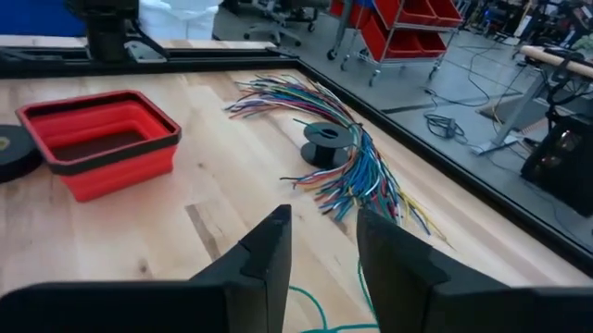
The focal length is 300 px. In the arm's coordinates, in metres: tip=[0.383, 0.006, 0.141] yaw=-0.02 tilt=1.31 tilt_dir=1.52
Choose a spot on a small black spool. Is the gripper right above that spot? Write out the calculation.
Small black spool: at (324, 154)
Where the gripper would land: below the image
Offset right in the image ≈ 0.041 m
Offset up in the image ≈ 0.254 m
Image right, in the arm's axes = (cos(yaw), sin(yaw)) = (cos(-0.02), sin(-0.02)) = (1.000, -0.020)
Image up, in the arm's axes = (-sin(yaw), cos(yaw)) = (0.020, 1.000)
Move = offset right × image right + offset up × image up = 0.041 × (1.000, -0.020) + 0.254 × (0.020, 1.000) = (0.046, 0.253) m
Target = tip + move = (0.383, 0.006) + (0.046, 0.253) = (0.429, 0.259) m
Distance to move = √(0.046² + 0.253²) = 0.257 m
Lined up (within 0.02 m)? 0.257 ≥ 0.02, so no
